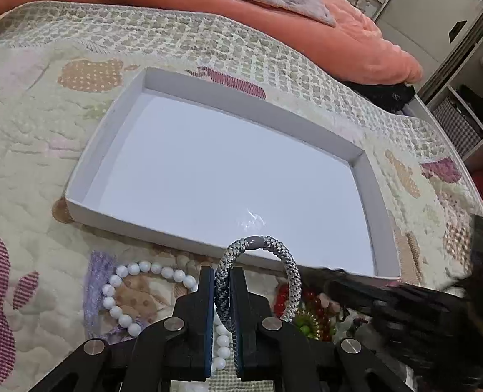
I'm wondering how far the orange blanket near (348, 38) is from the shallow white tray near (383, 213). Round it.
Looks like 52 cm.

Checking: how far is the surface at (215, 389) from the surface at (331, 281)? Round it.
My estimate is 12 cm.

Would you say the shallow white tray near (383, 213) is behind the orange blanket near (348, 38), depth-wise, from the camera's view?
No.

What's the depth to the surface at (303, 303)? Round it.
Its depth is about 21 cm.

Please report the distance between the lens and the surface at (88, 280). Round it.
Approximately 16 cm.

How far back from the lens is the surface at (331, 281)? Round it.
Approximately 19 cm.

